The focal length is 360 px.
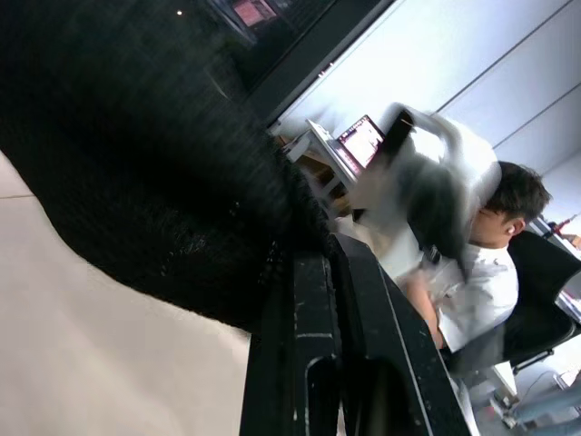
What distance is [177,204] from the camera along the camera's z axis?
0.074 m

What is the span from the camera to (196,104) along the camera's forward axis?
6.6 centimetres

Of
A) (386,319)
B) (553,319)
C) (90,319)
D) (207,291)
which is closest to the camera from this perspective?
(386,319)

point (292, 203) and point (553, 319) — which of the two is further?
point (553, 319)

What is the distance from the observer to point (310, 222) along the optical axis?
7.9 centimetres

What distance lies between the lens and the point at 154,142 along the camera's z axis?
66 millimetres

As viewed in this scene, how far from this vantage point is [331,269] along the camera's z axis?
75mm

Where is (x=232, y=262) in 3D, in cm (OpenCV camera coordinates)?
(-1.3, 0.9, 7.9)

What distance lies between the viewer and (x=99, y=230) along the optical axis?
0.077 m

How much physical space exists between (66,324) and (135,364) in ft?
0.157

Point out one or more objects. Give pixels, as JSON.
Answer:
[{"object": "seated person", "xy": [480, 272]}]

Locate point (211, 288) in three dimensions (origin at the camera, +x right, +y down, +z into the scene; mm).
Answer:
(-19, 16, 82)

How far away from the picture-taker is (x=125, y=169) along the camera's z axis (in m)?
0.070

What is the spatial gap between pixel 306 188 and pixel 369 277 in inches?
0.95

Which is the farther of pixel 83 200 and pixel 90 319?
pixel 90 319

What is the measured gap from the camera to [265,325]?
0.063 metres
